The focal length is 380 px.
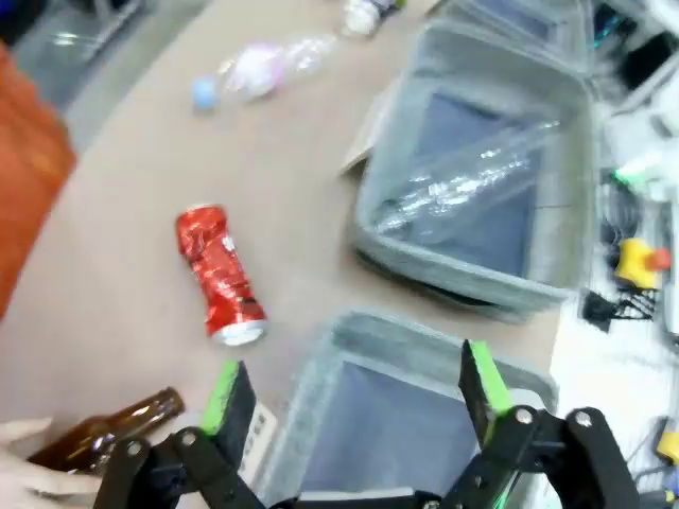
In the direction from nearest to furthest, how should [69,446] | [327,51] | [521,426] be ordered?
[521,426], [69,446], [327,51]

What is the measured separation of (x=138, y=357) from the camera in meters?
0.332

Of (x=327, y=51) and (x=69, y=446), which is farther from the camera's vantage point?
(x=327, y=51)

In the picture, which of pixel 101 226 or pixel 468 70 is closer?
pixel 101 226

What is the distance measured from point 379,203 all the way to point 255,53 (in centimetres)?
24.3

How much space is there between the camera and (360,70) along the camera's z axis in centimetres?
46.1

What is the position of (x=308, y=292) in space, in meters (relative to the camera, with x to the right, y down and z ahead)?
(-0.031, 0.031, 0.373)

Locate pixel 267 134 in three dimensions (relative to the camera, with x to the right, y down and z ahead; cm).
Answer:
(-8.2, -14.4, 41.8)

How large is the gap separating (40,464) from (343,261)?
36.9 centimetres

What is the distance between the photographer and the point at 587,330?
54.6 cm

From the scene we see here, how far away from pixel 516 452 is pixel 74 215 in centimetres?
45.7

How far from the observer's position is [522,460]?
0.275ft

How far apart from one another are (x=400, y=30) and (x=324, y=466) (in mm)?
569

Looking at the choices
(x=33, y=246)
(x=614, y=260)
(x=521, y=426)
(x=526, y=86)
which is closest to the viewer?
(x=521, y=426)

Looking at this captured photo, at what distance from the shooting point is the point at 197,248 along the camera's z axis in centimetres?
32.7

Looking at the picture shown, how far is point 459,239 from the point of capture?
399 millimetres

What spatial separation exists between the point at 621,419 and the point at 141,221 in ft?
2.572

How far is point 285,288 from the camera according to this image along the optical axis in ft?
1.218

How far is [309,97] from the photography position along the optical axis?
1.442 feet

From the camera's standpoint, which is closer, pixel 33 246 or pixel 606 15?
pixel 33 246

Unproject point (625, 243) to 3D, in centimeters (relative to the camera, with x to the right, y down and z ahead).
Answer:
(52.4, -3.1, 56.7)

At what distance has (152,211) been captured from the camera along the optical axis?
14.81 inches

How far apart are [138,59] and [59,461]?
6.001 feet
